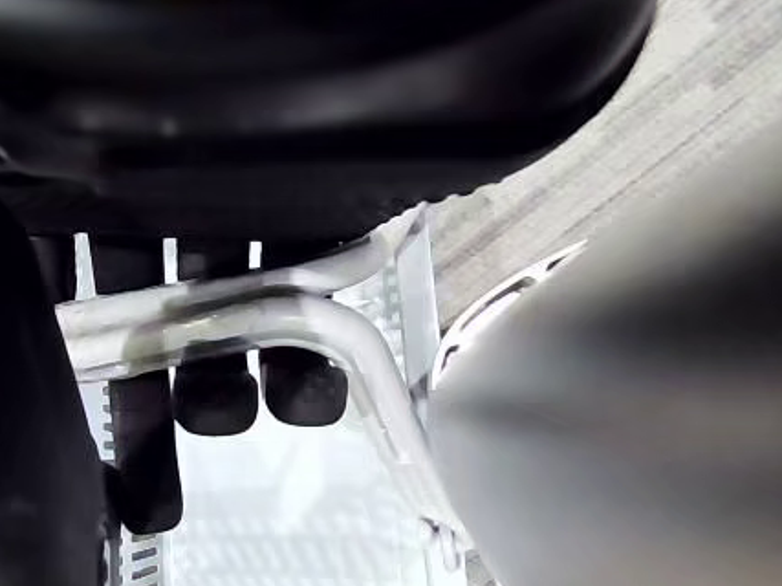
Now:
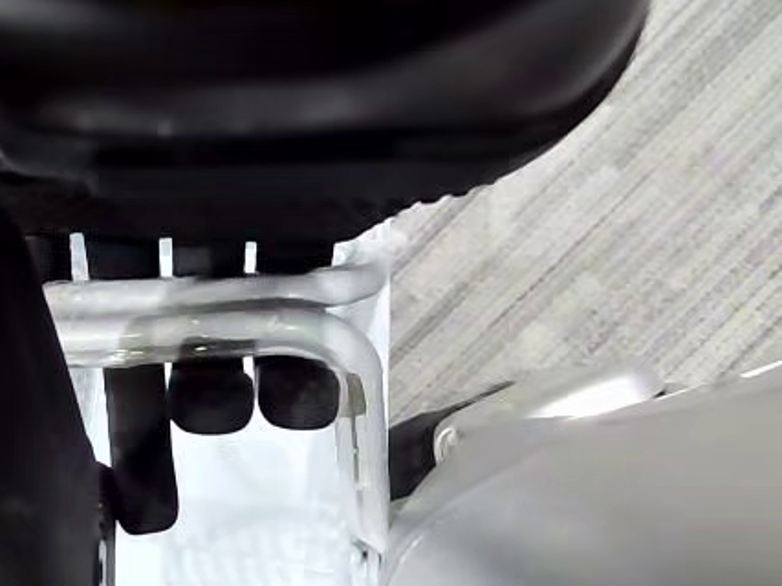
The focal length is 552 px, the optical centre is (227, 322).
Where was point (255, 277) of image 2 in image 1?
moved
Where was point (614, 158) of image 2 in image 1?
[706, 80]
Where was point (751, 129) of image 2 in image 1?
out of view
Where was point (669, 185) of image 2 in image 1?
[757, 114]
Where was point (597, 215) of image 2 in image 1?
[682, 136]
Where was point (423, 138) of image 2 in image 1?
on the gripper
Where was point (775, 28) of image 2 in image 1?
out of view
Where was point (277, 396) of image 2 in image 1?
on the gripper
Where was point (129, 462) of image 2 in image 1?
on the gripper
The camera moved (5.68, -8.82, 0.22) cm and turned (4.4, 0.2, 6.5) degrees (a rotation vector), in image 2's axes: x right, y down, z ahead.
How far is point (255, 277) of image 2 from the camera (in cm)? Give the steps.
Match in image 1: it moved, so can't triangulate
Depth ≈ 8.6 cm
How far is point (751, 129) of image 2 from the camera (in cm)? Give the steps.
Match in image 1: out of view, so can't triangulate
Depth ≈ 56.9 cm
